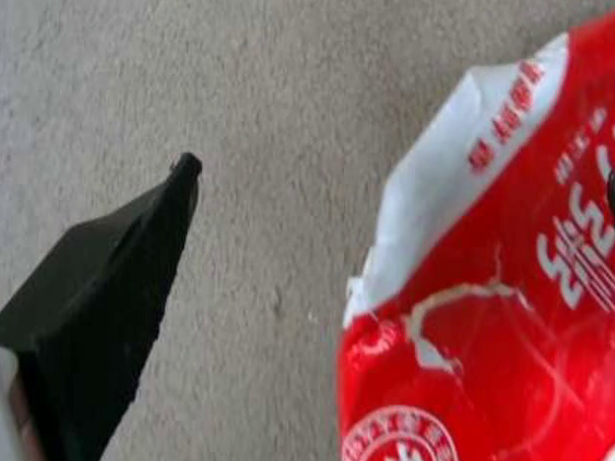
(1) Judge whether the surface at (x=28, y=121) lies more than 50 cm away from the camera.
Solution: no
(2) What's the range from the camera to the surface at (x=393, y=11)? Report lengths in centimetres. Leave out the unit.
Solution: 18.7
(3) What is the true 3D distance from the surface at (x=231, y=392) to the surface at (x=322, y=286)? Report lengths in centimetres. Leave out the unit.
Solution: 5.0
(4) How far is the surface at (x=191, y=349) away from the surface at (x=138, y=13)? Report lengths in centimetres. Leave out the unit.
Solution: 13.0
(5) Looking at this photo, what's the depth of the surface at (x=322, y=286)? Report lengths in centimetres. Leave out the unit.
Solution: 18.8
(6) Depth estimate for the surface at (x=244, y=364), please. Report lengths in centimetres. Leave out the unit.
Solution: 20.0
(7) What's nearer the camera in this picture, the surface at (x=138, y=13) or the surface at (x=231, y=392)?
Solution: surface at (x=231, y=392)
